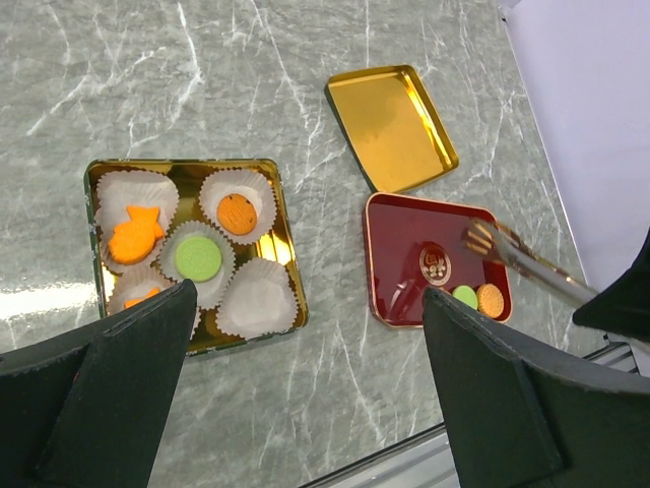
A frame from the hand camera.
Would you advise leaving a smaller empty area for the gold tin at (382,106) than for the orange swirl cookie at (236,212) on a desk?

no

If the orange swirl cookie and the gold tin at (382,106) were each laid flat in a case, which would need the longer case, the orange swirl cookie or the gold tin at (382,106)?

the gold tin

